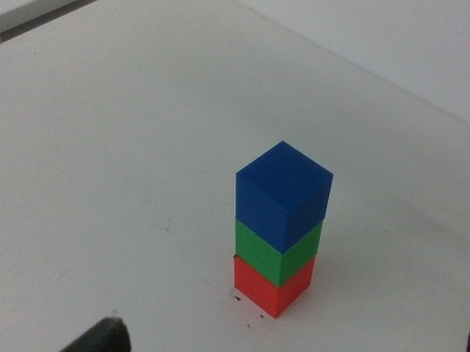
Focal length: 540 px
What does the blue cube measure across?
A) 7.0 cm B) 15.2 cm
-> A
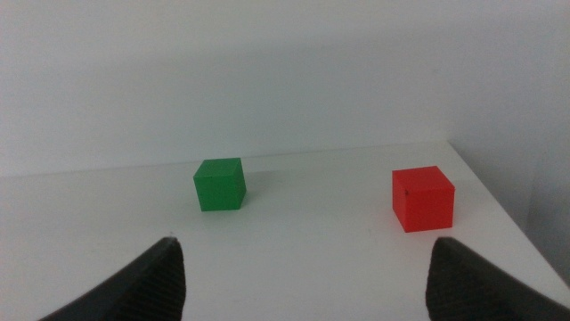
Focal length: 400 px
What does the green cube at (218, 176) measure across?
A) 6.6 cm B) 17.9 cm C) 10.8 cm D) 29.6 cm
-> A
